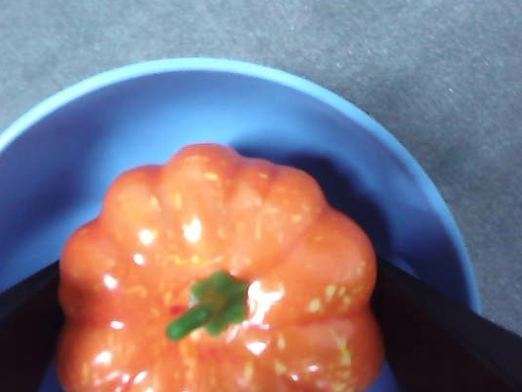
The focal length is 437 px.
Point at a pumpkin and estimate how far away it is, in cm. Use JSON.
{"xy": [220, 299], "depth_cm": 9.0}
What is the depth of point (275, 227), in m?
0.097
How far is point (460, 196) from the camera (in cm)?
16.1
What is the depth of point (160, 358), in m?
0.095
